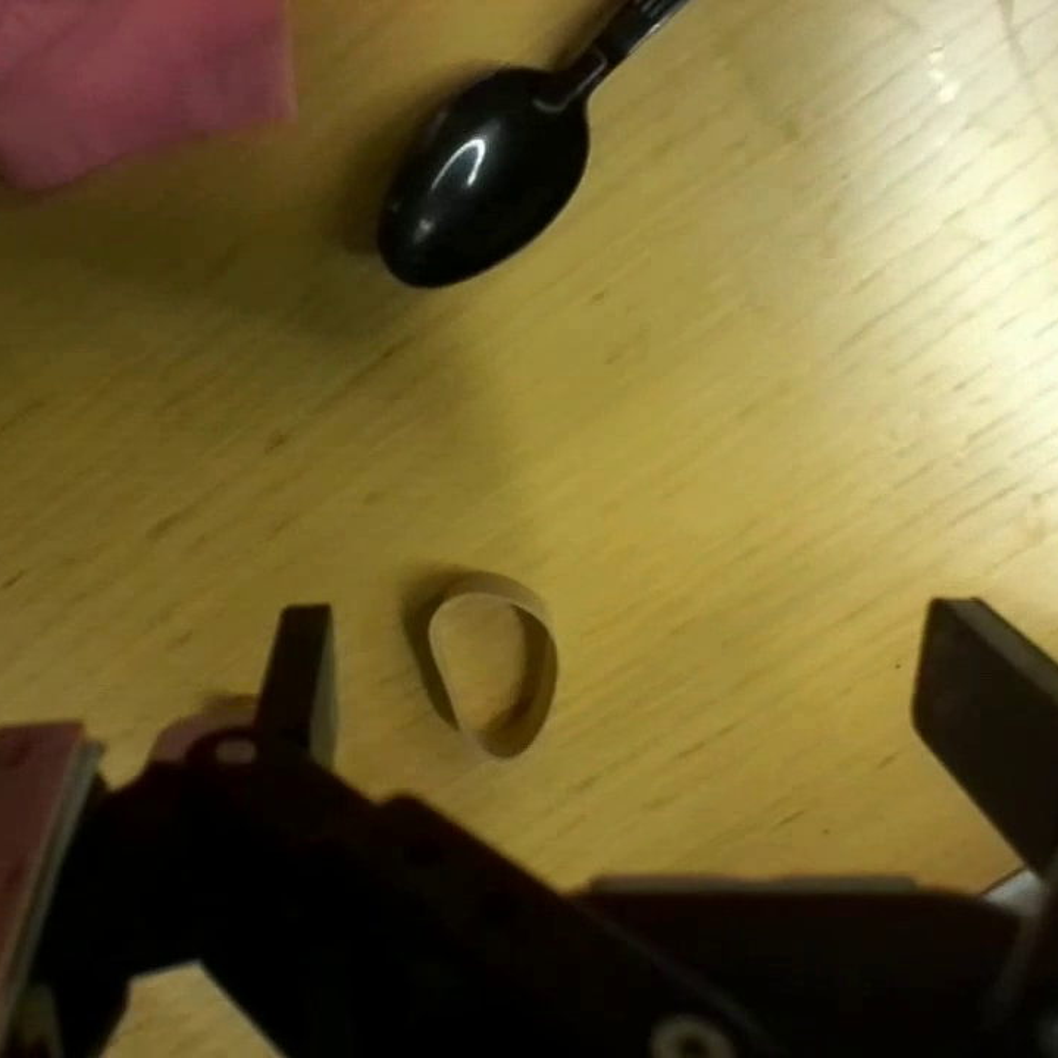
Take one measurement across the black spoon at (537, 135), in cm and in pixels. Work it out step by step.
True size ≈ 3.1 cm
Opposite edges: (468, 87), (584, 168)
Size in pixels = √((584 - 468)² + (168 - 87)²) = 141 px
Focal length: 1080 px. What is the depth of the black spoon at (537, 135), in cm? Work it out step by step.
Distance = focal length × true size / size in pixels = 1080 × 3.1 / 141 = 23.7 cm
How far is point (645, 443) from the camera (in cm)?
27.3
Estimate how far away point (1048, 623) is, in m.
0.283
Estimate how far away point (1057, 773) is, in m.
0.124
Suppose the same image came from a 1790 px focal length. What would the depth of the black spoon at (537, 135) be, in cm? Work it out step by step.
Distance = focal length × true size / size in pixels = 1790 × 3.1 / 141 = 39.4 cm
